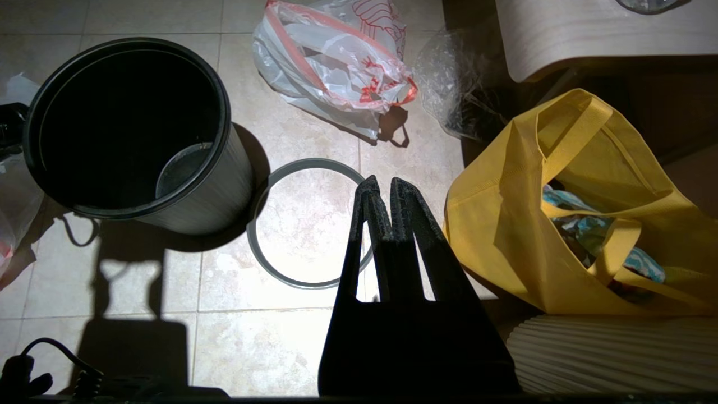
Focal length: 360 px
Which is closer to the camera if you compare the point at (314, 232) and the point at (598, 50)?
=> point at (598, 50)
The point at (602, 121) is how far from the camera? Give it in metres.
=> 0.387
Report the depth value at the point at (493, 214). Give it in metres.
=> 0.564
